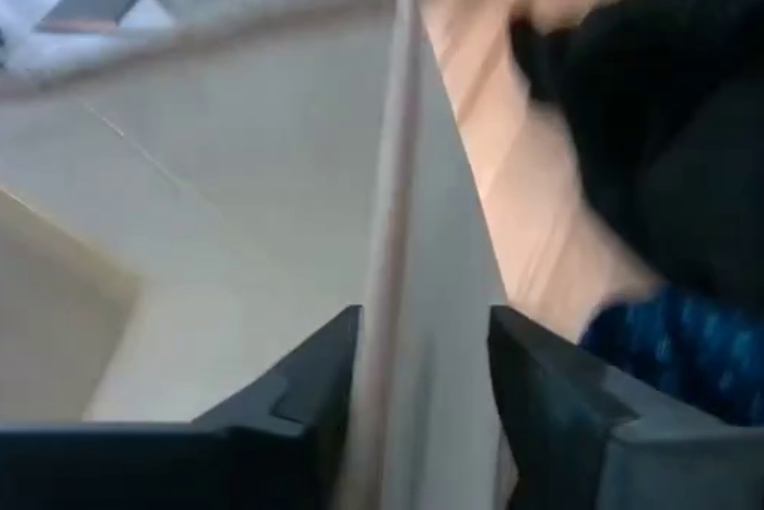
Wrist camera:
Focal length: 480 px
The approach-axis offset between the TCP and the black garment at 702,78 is 0.18 m.
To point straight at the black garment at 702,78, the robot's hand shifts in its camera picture up.
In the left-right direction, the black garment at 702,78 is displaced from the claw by 0.16 m to the right.
